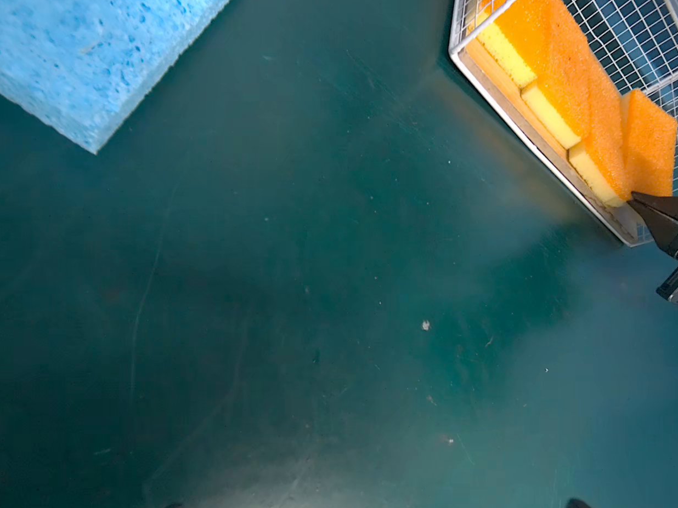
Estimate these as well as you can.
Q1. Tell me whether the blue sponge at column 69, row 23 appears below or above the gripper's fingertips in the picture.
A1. In the picture, the blue sponge at column 69, row 23 is above the gripper's fingertips.

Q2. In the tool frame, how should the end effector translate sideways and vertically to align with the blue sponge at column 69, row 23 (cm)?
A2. You'd move 10.0cm to the left and 10.6cm up.

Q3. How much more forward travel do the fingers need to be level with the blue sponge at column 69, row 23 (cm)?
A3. Something like 8.1cm.

